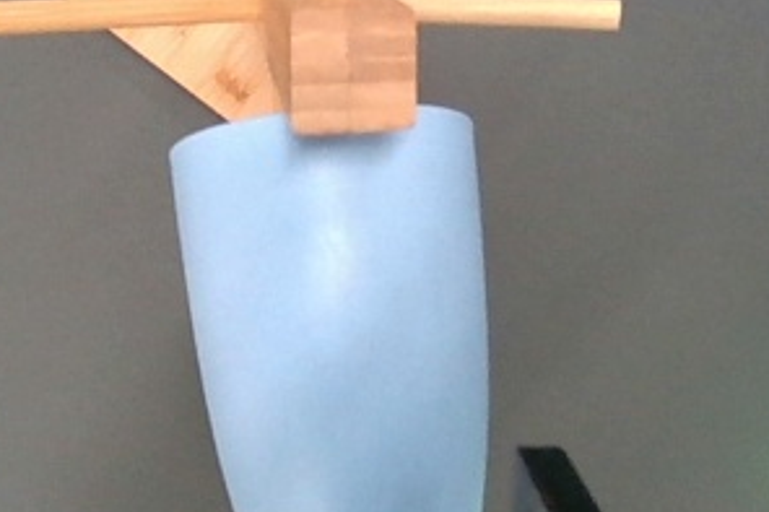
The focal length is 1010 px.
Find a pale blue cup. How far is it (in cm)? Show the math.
Pixel: (328, 248)
Edge pixels: (202, 368), (486, 339)
Span in the image = √((486 - 202)² + (368 - 339)²) = 285 px
Real span ≈ 6.8 cm
Depth = focal length · real span / span in the image = 1010 · 6.8 / 285 = 24.1 cm
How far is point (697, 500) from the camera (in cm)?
61.5
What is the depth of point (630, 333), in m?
0.589
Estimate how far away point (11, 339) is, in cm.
56.7
